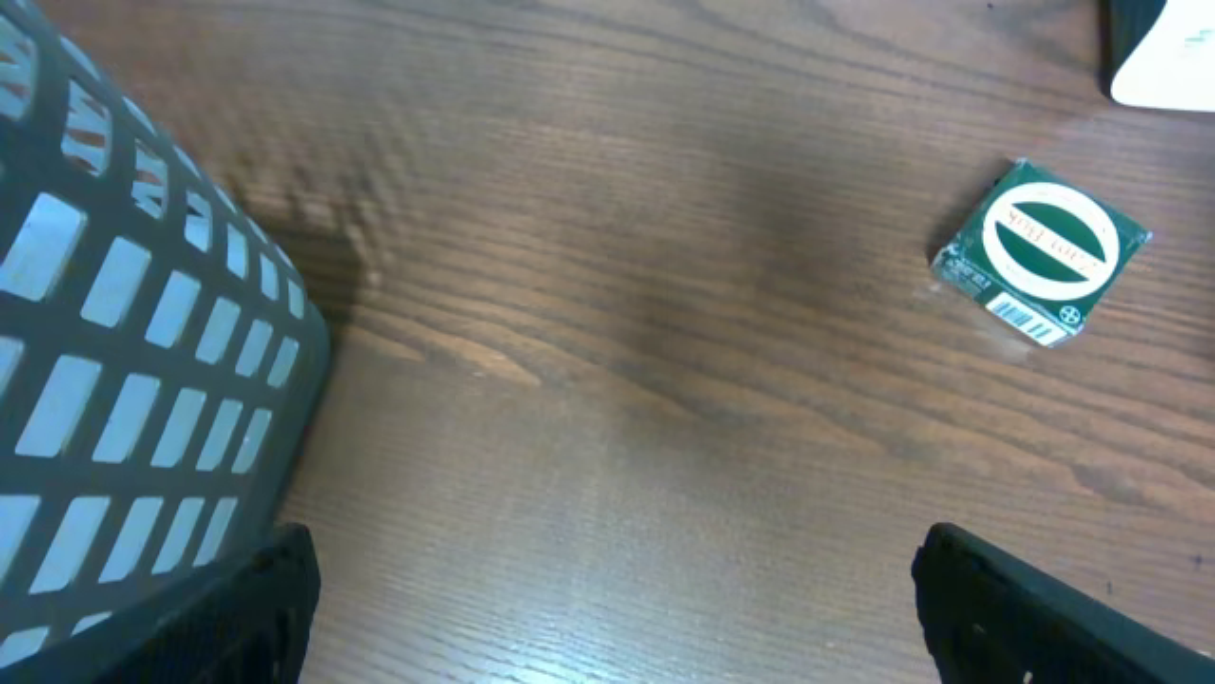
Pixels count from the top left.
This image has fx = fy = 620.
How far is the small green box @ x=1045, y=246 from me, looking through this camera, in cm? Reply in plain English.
I'd estimate 27.3cm.
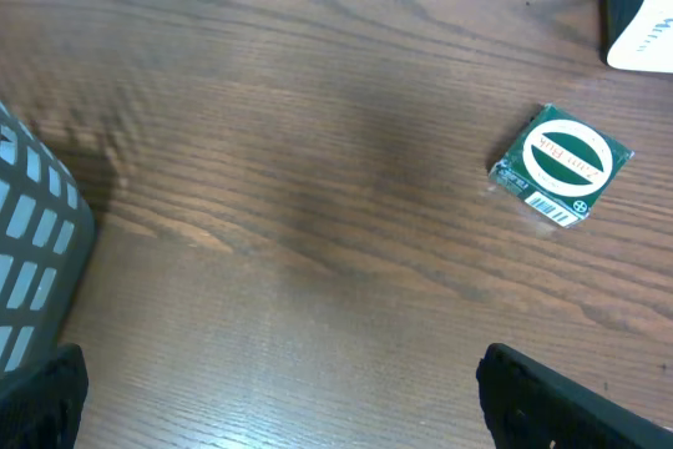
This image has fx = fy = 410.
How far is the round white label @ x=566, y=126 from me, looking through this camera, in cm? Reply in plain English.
I'd estimate 28.0cm.
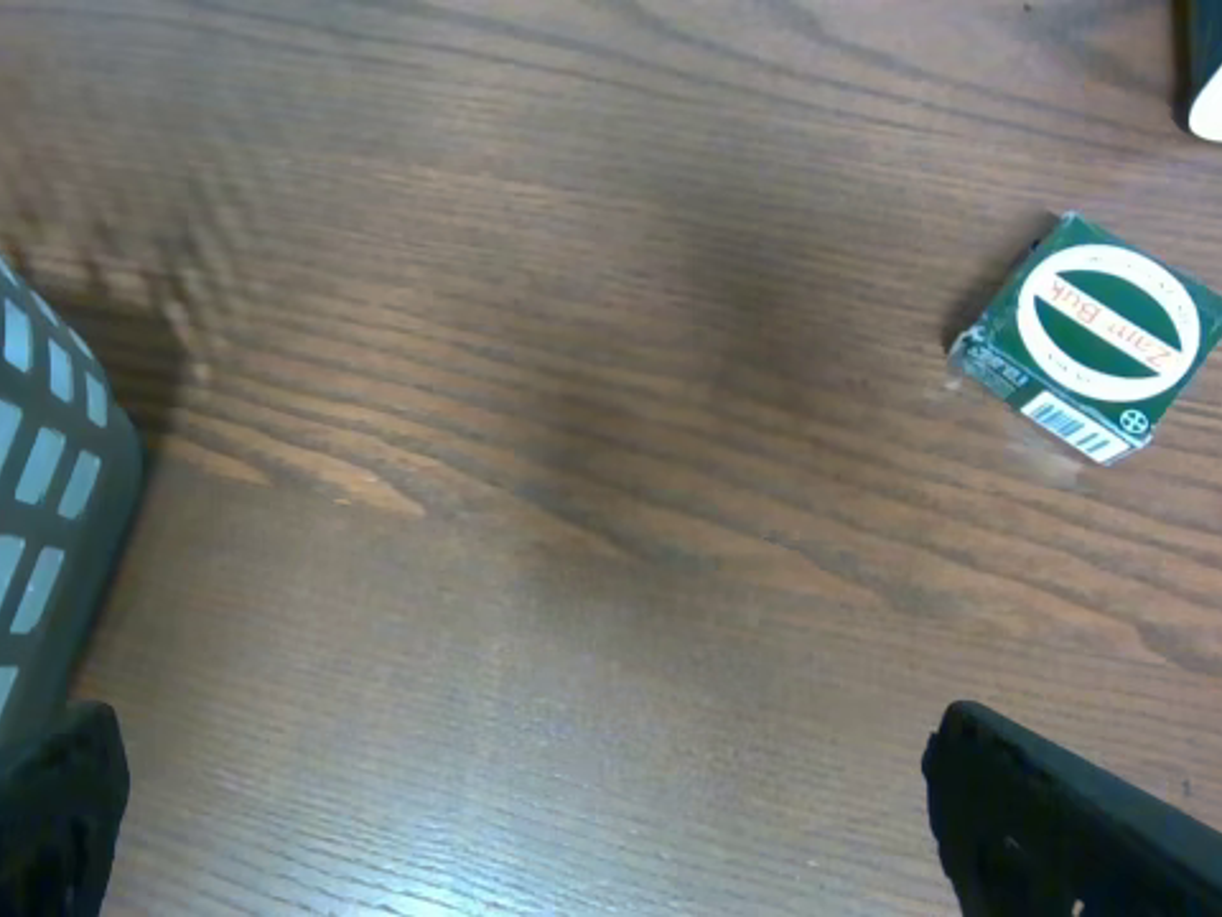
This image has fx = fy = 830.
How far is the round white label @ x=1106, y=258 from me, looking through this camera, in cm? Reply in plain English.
I'd estimate 28.0cm.
